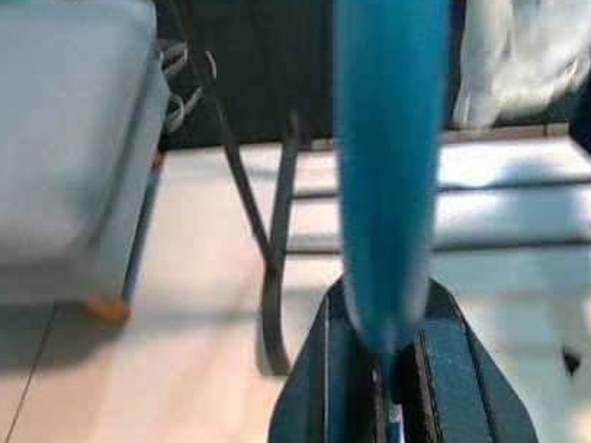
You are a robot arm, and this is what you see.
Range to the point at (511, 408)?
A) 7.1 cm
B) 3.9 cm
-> A
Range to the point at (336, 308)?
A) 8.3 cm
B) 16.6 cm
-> A
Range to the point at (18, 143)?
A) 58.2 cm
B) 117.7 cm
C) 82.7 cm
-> C
